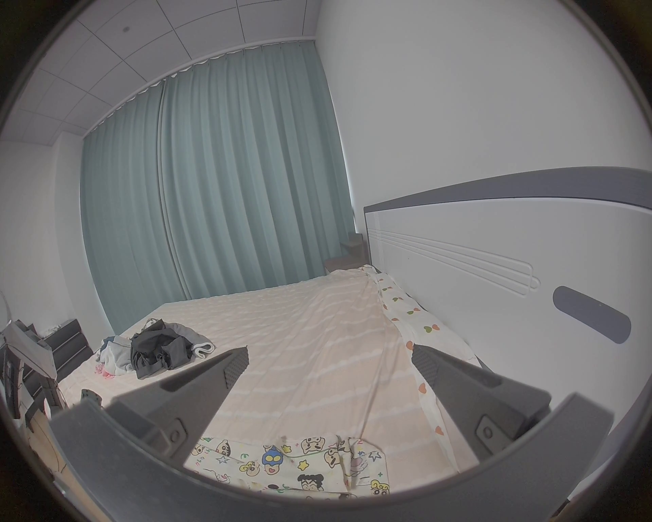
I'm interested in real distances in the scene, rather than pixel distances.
Query: What's the as-the-crow-flies distance from pixel [274, 324] to pixel [357, 301]?
Result: Best guess: 40.4 cm.
Query: Pixel [408, 381] or pixel [440, 278]: which one is nearer the camera?
Result: Closer: pixel [408, 381]
Query: What's the distance from my viewpoint to pixel [357, 301]?
Result: 65.8 cm from the camera.
